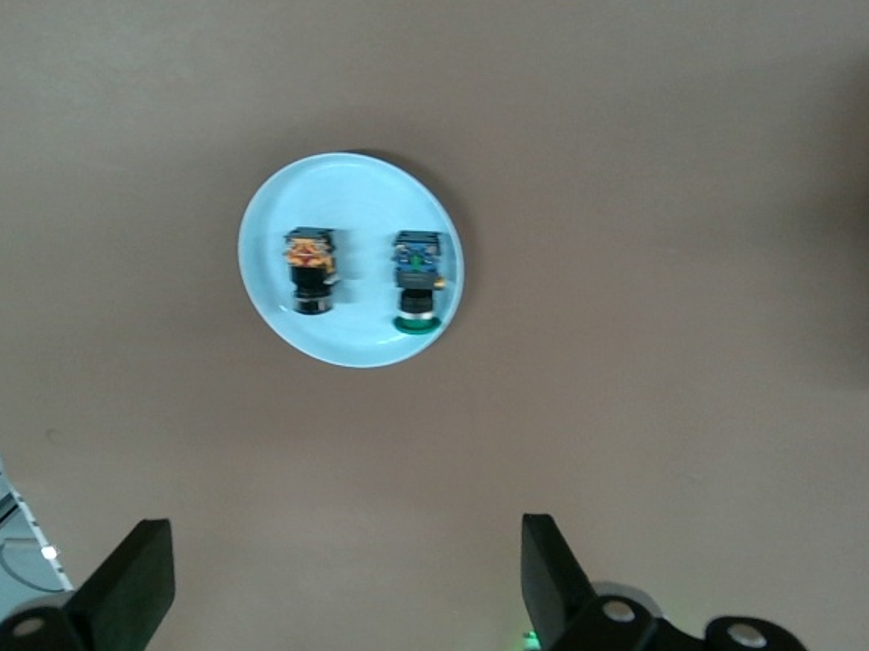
<question>Along the direction of approach, how far does the blue plate seen at (350,262) lie ahead of the tips, in mm? Leave out the unit.</question>
<answer>334</answer>
<question>How far do the fingertips need to slide left or right to match up with the blue plate seen at (350,262), in mm? Leave out the unit. Positive means right.</question>
<answer>-22</answer>
<question>My camera shows the blue plate seen at (350,262); should I move up or down in this frame to point straight at it?</question>
<answer>up</answer>
